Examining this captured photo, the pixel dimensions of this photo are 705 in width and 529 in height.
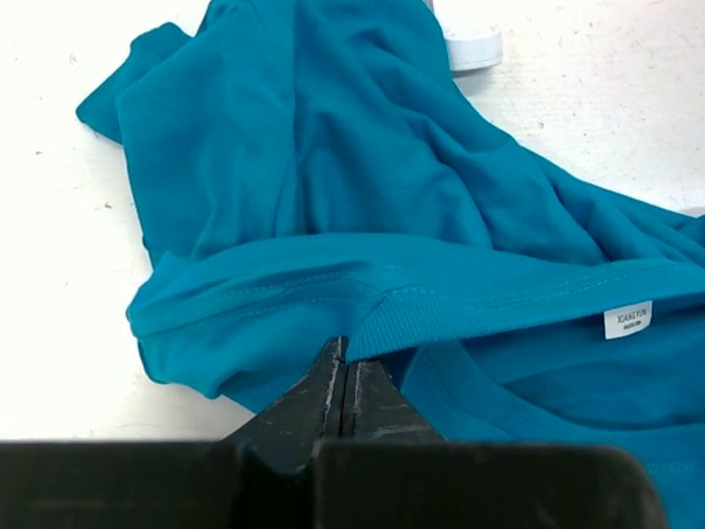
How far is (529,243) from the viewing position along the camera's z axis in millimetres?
223

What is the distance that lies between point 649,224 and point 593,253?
3.4 cm

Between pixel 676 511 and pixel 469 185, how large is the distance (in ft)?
0.50

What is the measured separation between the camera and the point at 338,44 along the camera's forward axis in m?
0.22

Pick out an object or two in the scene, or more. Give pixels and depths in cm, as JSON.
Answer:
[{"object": "t-shirt", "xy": [358, 192], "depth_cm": 22.0}]

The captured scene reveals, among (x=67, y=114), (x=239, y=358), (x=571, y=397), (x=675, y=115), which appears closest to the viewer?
(x=239, y=358)

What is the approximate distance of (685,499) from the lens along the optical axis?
193 mm

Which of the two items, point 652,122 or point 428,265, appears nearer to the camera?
point 428,265

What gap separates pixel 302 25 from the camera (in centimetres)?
21.3

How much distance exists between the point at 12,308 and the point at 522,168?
252 mm

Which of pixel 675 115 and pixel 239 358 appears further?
pixel 675 115

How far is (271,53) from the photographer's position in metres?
0.21

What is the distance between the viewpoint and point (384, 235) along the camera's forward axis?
0.19 m

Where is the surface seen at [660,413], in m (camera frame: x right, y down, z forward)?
(0.118, 0.057, 0.197)

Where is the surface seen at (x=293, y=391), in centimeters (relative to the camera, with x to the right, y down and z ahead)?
(-1.2, 2.5, 10.4)

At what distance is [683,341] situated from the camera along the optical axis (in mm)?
196

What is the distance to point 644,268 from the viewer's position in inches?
7.27

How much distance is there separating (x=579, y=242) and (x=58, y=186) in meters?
0.25
